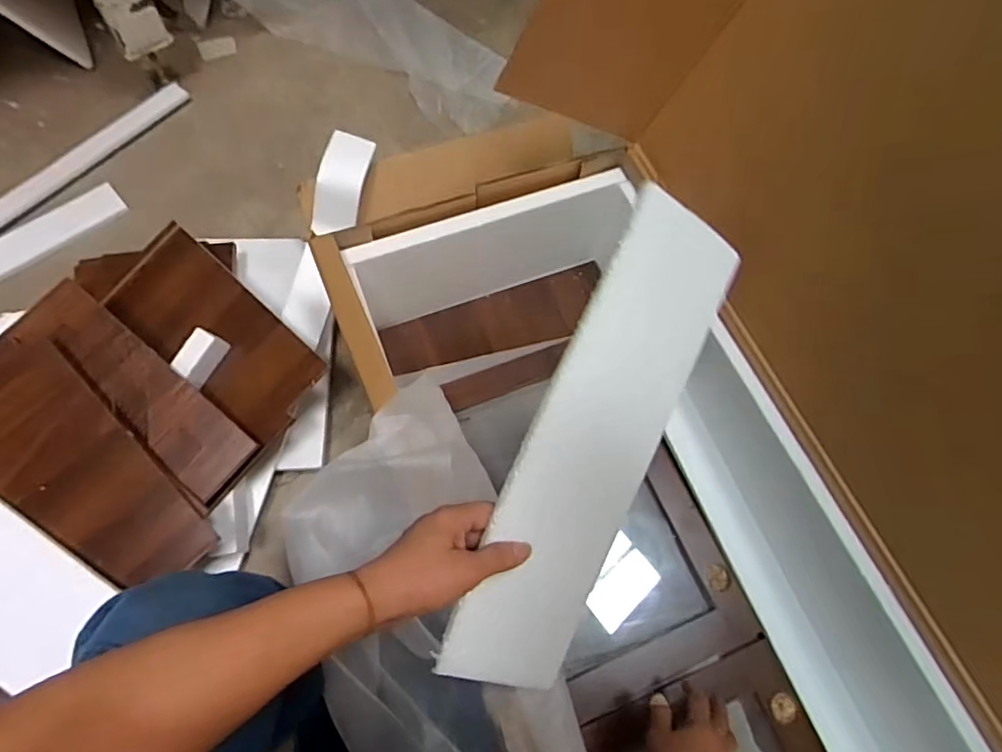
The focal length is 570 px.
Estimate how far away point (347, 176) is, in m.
0.85
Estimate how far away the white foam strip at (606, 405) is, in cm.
44.8
